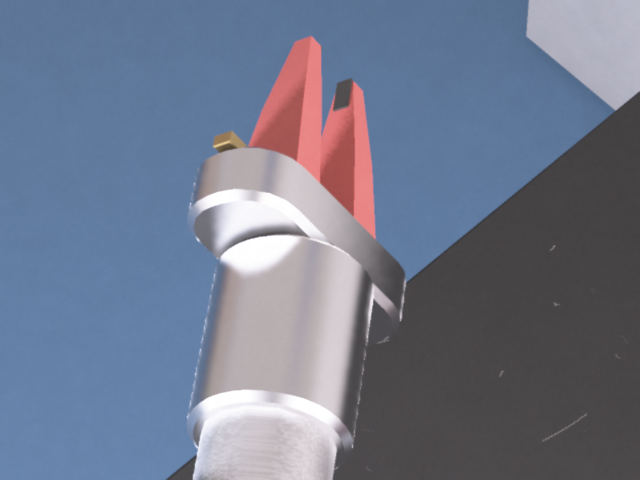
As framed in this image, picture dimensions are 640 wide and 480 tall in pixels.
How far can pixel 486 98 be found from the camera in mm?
2298

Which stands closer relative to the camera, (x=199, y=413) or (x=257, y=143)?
(x=199, y=413)

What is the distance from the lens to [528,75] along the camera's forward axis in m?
2.310

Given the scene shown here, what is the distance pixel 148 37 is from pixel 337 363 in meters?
1.491

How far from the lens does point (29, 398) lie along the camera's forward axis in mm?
2145

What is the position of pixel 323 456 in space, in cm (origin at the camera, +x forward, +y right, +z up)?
(87.7, 0.1, -8.1)

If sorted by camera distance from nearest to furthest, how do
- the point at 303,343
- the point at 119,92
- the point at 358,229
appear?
the point at 303,343
the point at 358,229
the point at 119,92

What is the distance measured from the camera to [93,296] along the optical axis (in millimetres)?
2198

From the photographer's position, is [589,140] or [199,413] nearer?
[199,413]

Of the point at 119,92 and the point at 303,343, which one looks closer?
the point at 303,343

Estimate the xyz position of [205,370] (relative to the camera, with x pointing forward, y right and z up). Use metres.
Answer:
(0.893, -0.044, -0.050)

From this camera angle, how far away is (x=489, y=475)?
1205 millimetres

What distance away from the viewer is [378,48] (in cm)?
233.3

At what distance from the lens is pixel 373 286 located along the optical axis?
0.943m

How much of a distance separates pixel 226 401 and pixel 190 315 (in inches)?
51.59

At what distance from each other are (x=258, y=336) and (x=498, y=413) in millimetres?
360

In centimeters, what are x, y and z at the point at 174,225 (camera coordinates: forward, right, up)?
(223.5, -13.9, 1.4)

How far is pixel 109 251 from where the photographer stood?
222.2cm

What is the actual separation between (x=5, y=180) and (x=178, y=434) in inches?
12.90

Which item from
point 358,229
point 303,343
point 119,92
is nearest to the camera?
point 303,343

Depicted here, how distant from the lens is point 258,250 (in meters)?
0.912

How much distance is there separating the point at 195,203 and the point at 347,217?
0.065 meters

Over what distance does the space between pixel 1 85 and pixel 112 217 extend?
196 millimetres
